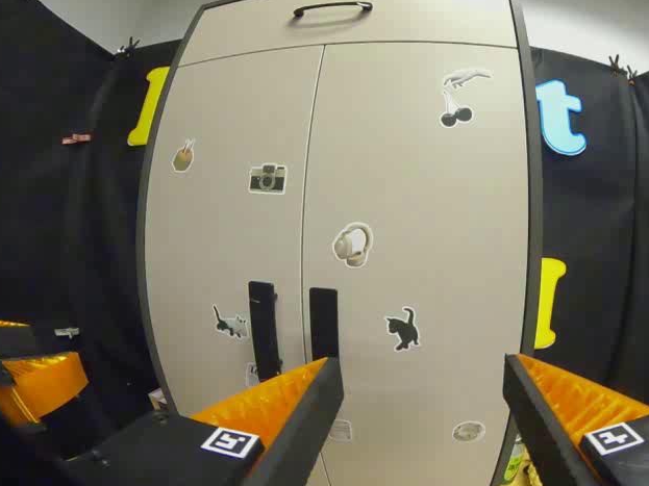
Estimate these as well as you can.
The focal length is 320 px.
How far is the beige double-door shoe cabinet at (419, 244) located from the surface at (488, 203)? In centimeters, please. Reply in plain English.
It's about 9.0 cm.
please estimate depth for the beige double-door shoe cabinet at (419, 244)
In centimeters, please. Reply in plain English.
Approximately 32.6 cm.
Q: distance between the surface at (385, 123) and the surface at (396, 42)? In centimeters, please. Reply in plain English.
Around 14.2 cm, point to point.
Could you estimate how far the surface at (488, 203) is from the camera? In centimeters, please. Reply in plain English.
30.0 cm.
